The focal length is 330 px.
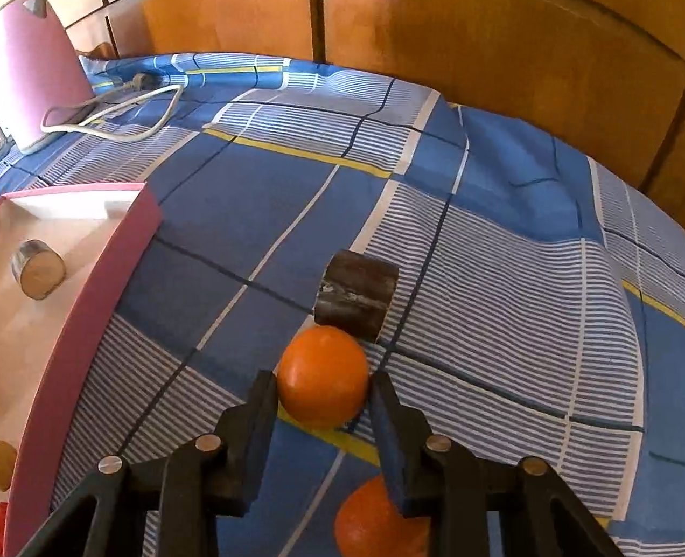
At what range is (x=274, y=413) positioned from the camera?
103mm

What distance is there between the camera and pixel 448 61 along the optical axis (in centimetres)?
25.9

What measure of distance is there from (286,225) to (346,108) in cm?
13.0

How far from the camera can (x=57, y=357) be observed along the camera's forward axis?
9.9 cm

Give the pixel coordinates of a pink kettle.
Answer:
[38, 72]

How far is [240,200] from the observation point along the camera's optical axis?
198 millimetres

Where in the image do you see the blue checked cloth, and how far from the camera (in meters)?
[517, 293], 0.160 meters

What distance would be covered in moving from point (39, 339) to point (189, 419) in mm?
111

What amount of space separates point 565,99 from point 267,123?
0.915 ft

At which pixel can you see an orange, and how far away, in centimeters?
(323,374), 10.7 centimeters

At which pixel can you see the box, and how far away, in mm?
(76, 347), 112 mm

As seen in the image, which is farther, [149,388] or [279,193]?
[279,193]

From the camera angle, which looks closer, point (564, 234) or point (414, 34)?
point (564, 234)

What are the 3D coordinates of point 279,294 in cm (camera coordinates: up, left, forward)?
(-0.8, 3.0, 15.8)

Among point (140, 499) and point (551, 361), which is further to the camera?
point (551, 361)

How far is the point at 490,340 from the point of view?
0.144 meters

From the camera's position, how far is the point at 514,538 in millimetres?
50

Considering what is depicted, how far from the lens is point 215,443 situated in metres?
0.072

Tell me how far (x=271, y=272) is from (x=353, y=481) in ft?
0.347

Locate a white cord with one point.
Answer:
(124,115)

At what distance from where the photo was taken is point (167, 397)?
12.2 cm

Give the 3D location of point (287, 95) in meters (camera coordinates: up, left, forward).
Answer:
(0.171, 0.048, 0.271)

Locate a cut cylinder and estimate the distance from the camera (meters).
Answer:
(38,269), 0.131 meters
